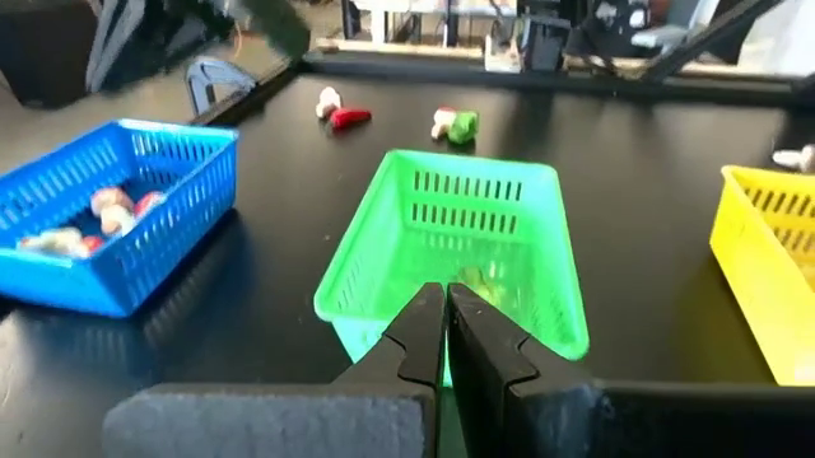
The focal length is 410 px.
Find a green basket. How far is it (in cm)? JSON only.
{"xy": [452, 248], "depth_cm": 28.7}
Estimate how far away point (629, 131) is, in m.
0.457
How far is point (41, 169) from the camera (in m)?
0.269
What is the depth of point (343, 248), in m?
0.199
